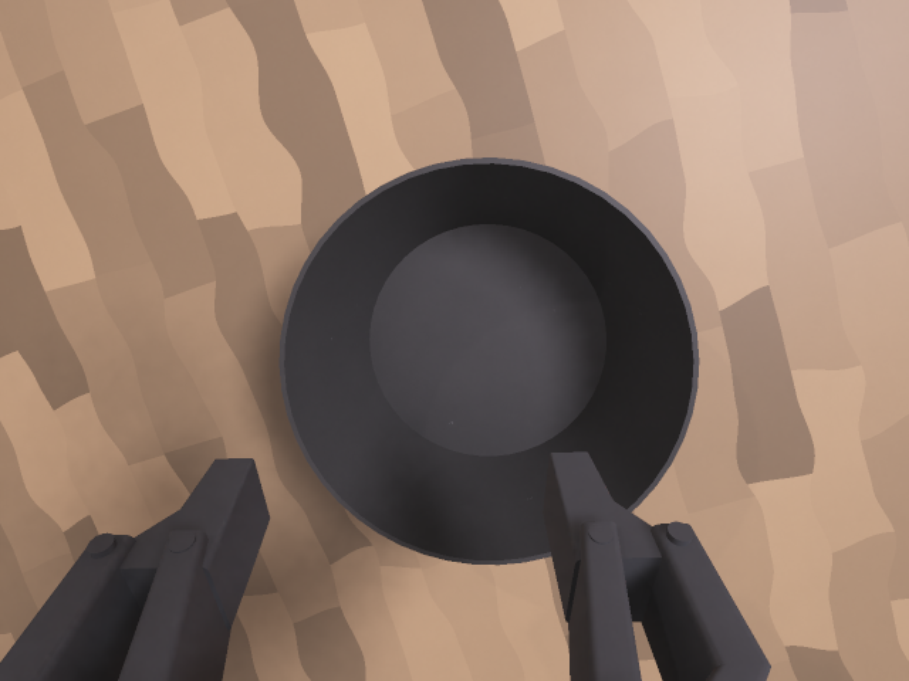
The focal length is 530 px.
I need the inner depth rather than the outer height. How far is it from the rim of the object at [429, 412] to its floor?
approximately 5 cm

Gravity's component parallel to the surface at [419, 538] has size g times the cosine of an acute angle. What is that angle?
approximately 17°

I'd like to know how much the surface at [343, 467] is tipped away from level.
approximately 73°

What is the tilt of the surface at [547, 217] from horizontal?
approximately 73°

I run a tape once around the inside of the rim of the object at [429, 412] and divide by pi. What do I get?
approximately 13 cm

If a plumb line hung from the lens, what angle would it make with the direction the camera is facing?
approximately 12°

